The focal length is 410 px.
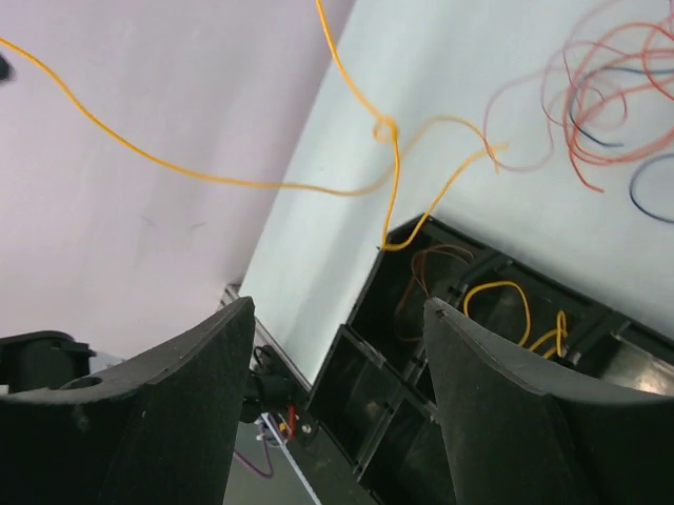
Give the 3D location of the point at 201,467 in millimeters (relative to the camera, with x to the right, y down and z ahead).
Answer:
(-32, 49, 94)

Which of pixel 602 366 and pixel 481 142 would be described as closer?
pixel 602 366

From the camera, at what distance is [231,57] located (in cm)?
72.2

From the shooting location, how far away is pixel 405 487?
527 millimetres

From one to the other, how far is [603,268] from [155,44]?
0.70m

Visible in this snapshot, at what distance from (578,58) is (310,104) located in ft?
1.71

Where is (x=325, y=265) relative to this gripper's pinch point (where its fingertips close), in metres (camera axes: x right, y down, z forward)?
(-0.026, 0.001, 0.560)

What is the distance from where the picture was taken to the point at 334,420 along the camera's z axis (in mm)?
609

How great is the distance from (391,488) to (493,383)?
524mm

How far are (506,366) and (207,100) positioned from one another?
0.77 m

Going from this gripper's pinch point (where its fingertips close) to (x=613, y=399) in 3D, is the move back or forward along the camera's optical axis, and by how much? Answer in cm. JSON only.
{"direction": "back", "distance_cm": 9.2}

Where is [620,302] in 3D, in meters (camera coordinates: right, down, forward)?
(0.270, 0.046, 0.394)

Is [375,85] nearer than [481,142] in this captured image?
No

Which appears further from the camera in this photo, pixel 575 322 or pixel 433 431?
pixel 433 431

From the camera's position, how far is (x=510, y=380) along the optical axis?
75mm

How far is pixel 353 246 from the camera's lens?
0.67 metres

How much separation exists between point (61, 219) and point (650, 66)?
83.6 centimetres

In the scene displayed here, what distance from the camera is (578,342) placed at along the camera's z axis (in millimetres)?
348

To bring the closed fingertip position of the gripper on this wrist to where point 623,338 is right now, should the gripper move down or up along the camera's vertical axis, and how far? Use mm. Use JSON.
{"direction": "down", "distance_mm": 55}

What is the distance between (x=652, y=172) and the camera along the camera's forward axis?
15.39 inches

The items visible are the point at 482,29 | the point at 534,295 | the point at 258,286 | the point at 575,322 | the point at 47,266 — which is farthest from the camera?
the point at 258,286

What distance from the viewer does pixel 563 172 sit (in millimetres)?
451

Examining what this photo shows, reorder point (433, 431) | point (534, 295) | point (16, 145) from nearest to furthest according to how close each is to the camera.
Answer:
point (534, 295) < point (433, 431) < point (16, 145)

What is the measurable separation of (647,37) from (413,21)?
0.34 m

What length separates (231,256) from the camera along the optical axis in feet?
2.98

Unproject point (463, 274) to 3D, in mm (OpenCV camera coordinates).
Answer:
(130, 20, 437)

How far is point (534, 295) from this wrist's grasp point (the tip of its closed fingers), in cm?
32.8
